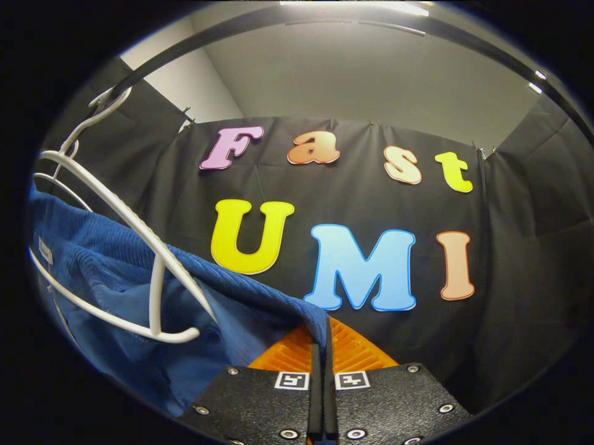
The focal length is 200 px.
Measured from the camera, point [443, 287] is 50 centimetres away.
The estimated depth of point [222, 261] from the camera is 68 centimetres.
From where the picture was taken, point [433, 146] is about 76 centimetres away.
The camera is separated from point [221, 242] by 71 centimetres.
